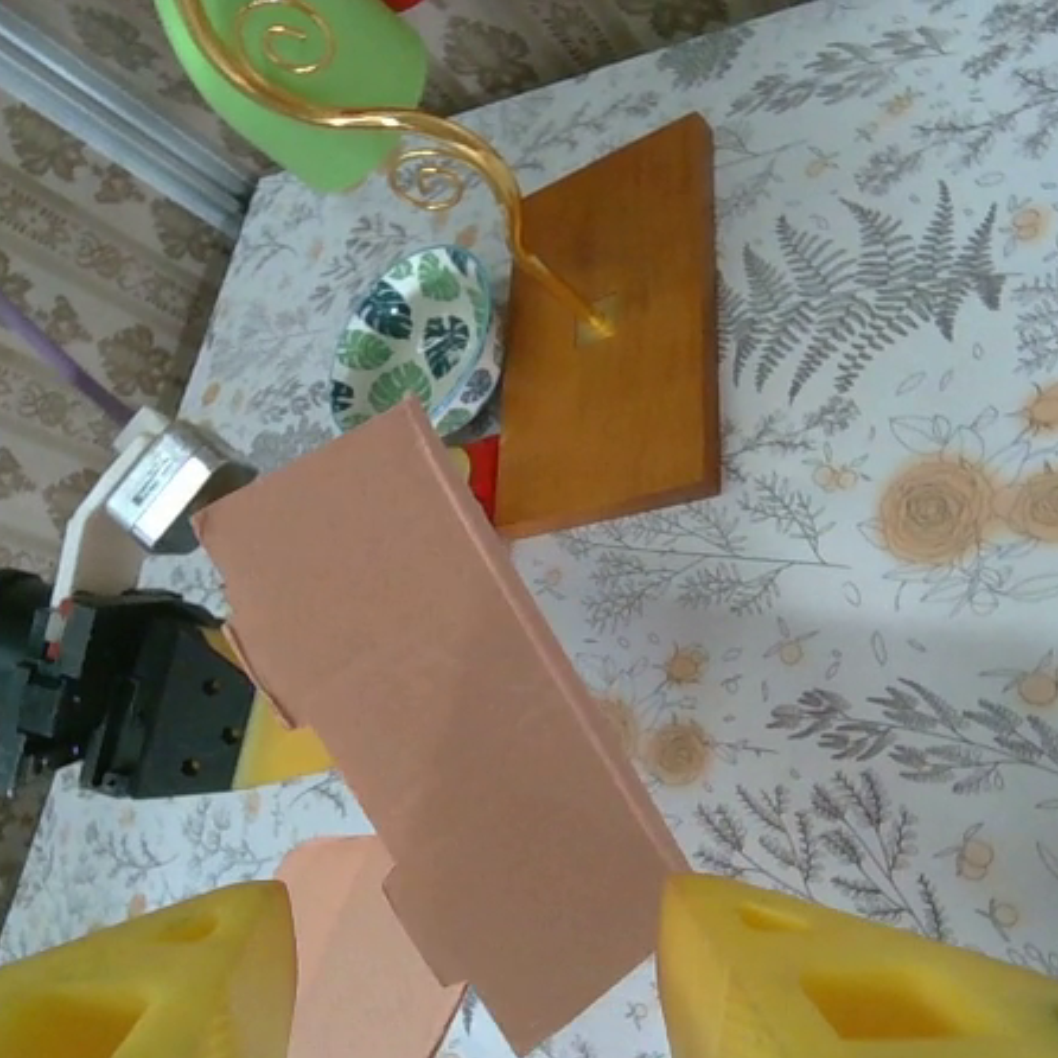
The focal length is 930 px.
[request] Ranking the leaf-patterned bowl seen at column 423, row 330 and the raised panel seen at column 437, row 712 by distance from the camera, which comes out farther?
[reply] leaf-patterned bowl
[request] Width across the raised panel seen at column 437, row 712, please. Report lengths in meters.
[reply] 0.041
